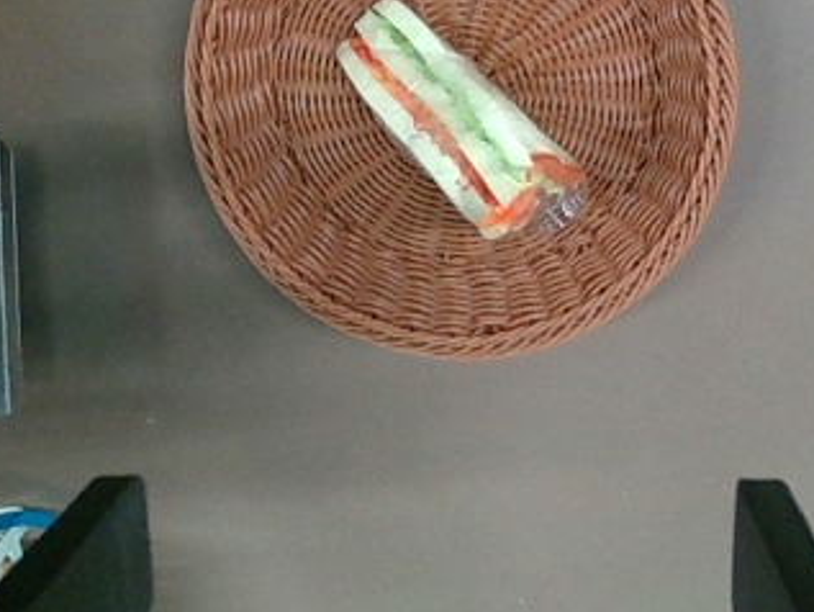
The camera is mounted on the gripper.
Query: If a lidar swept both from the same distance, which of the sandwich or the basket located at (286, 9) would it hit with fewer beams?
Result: the sandwich
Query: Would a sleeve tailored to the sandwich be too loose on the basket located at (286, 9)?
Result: no
